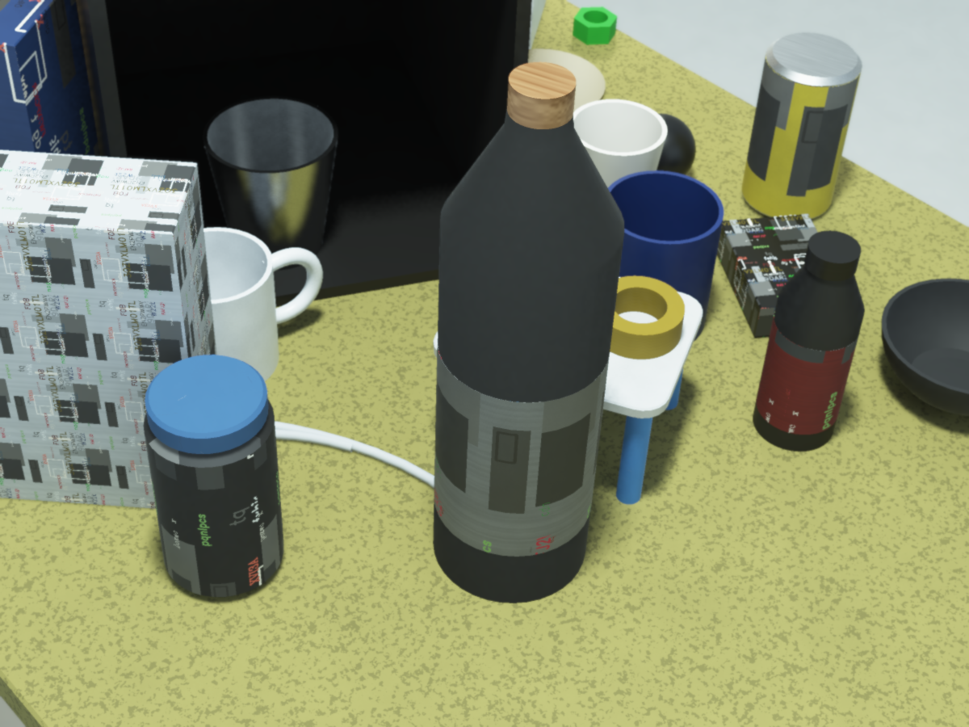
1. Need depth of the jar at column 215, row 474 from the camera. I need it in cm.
80.3
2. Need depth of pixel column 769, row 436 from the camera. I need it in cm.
97.6
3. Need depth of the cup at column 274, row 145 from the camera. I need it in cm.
108.1
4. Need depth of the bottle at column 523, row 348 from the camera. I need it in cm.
75.1
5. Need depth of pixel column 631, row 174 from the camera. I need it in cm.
102.7
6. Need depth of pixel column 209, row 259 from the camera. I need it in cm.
100.5
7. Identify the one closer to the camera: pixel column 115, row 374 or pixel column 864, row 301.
pixel column 115, row 374
